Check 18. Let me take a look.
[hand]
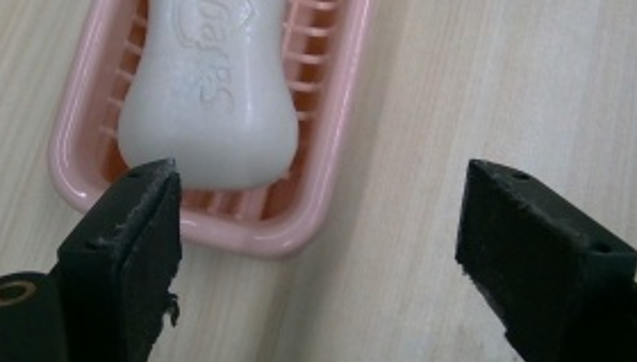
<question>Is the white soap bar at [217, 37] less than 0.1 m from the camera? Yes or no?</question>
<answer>no</answer>
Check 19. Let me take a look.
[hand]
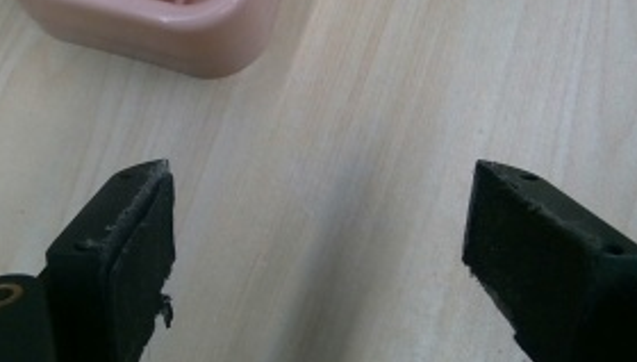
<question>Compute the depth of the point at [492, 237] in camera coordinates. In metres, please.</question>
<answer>0.094 m</answer>
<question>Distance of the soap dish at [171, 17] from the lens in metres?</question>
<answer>0.127 m</answer>
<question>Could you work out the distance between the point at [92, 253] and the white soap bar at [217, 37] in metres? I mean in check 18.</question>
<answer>0.081 m</answer>
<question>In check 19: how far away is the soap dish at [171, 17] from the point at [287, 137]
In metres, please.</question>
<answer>0.051 m</answer>
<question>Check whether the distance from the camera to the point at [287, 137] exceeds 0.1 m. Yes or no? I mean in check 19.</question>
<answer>yes</answer>
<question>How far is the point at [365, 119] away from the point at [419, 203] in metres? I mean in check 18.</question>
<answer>0.035 m</answer>
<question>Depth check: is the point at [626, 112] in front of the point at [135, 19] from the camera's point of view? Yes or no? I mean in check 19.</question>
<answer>no</answer>
